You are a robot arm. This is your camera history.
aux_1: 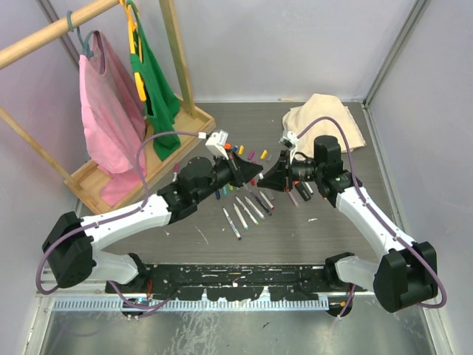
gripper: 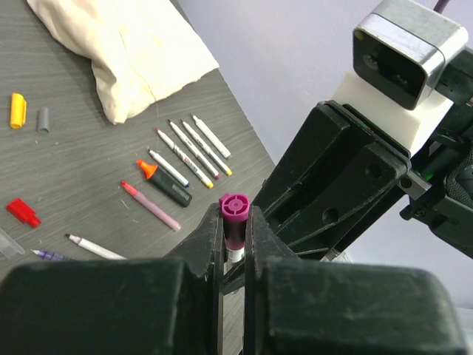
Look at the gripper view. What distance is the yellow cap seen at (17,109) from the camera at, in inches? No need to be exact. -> 13in
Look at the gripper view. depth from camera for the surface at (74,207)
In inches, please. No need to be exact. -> 13in
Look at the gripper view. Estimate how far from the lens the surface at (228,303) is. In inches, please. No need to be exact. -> 17in
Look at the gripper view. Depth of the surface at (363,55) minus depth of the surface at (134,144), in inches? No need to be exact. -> -11in
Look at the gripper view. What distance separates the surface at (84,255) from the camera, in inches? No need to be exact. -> 13in
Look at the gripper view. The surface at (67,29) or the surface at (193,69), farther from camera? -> the surface at (193,69)
